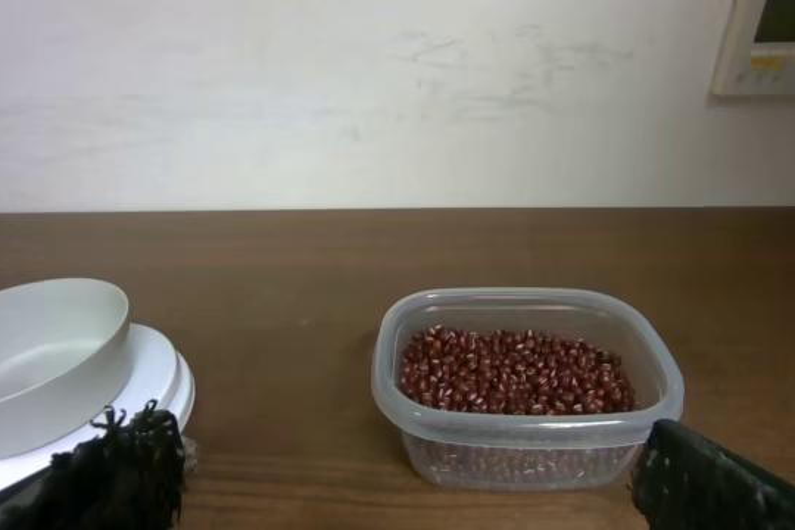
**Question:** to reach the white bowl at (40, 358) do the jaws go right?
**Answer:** no

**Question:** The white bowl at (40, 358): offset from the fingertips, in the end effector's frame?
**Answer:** 25.2 centimetres to the left; 11.7 centimetres down; 18.7 centimetres forward

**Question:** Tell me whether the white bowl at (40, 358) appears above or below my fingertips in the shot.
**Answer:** above

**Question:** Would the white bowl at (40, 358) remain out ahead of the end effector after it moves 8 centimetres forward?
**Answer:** yes

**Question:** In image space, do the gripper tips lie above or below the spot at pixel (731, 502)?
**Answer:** above

